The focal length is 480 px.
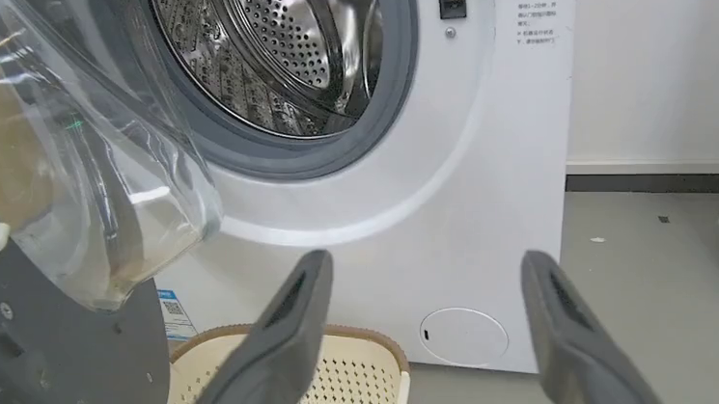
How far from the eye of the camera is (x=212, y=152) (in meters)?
0.563

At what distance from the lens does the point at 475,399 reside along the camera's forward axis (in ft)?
1.988

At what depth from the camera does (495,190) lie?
45.5cm

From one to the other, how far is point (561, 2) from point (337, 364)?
17.89 inches

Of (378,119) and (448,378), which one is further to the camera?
(448,378)

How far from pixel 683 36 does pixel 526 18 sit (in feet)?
1.911

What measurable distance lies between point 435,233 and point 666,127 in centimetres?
61.8

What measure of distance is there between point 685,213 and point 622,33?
0.362 m

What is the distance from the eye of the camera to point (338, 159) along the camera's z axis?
1.693ft

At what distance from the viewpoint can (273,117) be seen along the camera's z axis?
86.4 cm

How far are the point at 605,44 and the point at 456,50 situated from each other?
21.02 inches

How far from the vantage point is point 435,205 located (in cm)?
48.6

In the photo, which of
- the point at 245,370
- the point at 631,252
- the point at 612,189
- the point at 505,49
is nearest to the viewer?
the point at 245,370

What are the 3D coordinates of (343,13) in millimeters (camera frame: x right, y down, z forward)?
(-25, -309, 811)

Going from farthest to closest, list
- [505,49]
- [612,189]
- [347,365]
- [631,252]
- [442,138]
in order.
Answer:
1. [612,189]
2. [631,252]
3. [347,365]
4. [442,138]
5. [505,49]

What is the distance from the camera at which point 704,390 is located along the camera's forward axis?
53.8 cm

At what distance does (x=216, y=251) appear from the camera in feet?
2.033

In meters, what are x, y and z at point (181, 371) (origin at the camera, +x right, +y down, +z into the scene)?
(-0.210, 0.202, 0.576)

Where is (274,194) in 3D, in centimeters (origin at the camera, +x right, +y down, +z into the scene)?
(-9.7, -0.9, 56.8)

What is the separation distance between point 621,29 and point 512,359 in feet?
1.943

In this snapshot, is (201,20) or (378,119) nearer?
(378,119)

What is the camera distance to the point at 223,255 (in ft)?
2.048

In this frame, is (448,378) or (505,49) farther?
(448,378)
